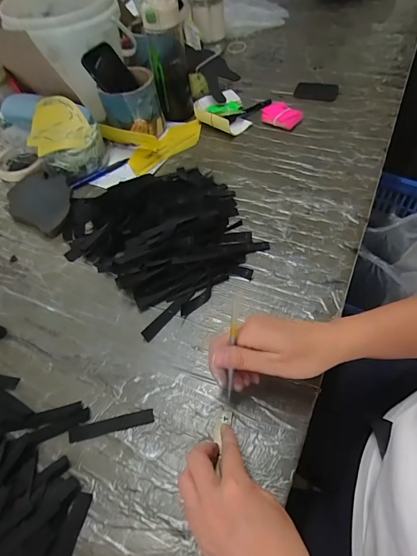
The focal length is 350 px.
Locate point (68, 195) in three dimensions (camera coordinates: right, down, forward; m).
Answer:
(-0.235, -0.138, 0.582)

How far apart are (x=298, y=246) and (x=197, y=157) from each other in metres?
0.283

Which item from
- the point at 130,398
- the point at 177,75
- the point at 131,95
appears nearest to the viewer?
the point at 130,398

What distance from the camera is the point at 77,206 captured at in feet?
1.962

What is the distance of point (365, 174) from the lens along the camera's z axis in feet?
1.891

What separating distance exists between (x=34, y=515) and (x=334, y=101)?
2.717ft

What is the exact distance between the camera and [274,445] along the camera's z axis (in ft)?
1.149

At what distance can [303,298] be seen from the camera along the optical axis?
1.468 feet

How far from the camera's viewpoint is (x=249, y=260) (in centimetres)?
49.4

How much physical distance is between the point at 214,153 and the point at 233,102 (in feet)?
0.483

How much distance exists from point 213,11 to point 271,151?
1.426 ft

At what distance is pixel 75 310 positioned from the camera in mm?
470

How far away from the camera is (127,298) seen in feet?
1.561

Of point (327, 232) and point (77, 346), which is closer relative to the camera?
point (77, 346)

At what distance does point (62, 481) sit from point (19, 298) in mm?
259

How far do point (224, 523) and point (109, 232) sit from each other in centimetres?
40.3

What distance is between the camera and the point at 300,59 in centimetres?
86.2

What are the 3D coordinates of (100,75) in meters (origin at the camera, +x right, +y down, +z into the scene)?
(-0.208, -0.388, 0.666)

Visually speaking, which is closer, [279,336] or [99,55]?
[279,336]

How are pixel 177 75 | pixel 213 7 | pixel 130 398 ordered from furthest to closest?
pixel 213 7 → pixel 177 75 → pixel 130 398

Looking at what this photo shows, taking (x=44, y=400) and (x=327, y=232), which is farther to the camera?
(x=327, y=232)

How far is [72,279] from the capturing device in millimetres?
504

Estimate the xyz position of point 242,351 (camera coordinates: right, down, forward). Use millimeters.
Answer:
(32, 68, 323)
